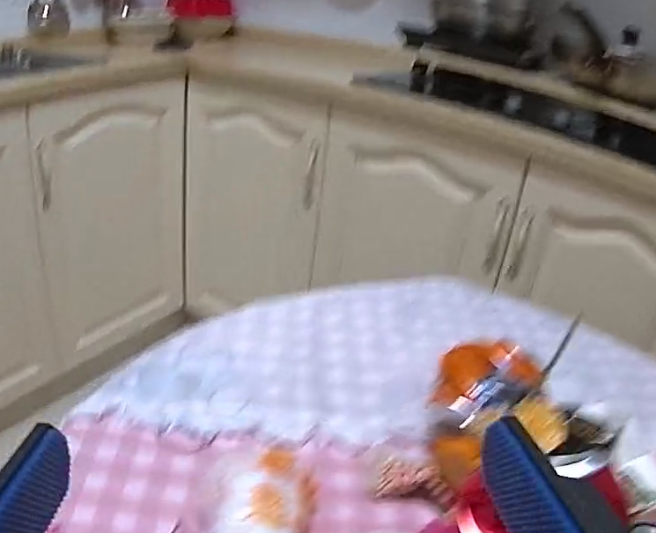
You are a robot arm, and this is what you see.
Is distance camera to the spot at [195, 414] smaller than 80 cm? yes
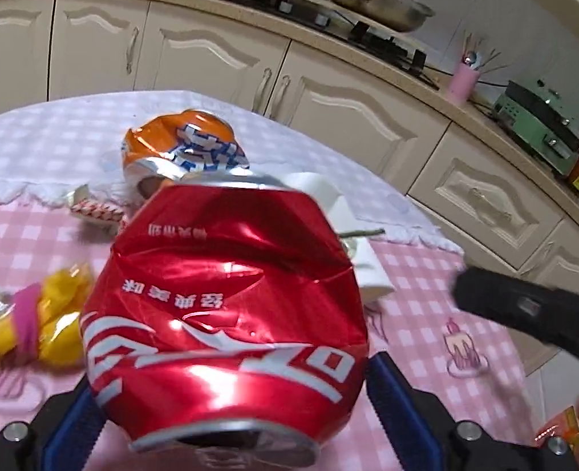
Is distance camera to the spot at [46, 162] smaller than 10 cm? no
